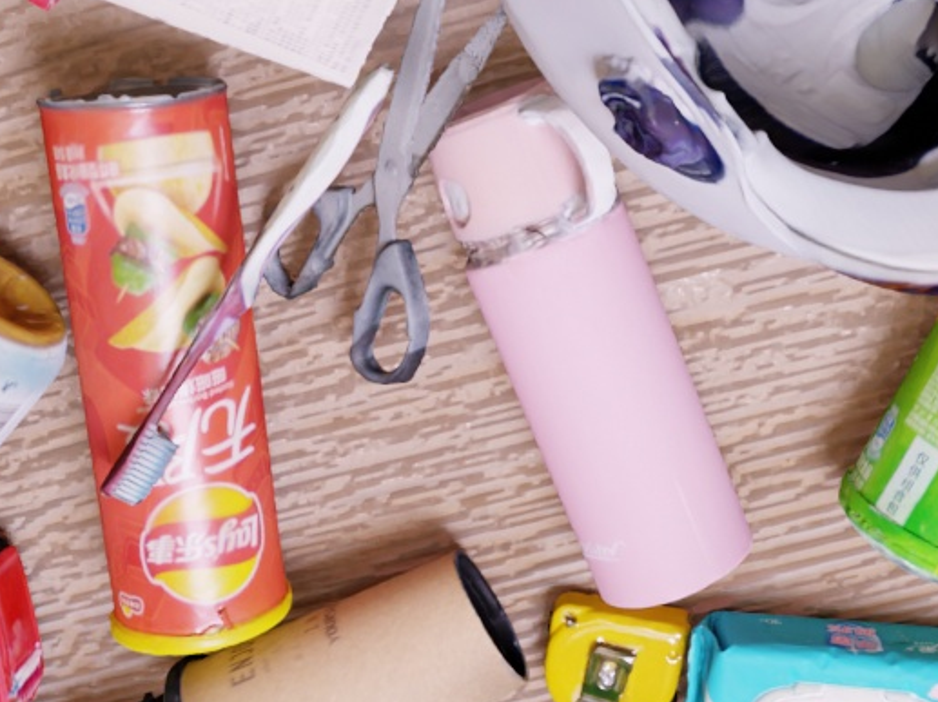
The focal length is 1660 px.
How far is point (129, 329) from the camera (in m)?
0.60
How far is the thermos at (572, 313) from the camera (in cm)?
62.4
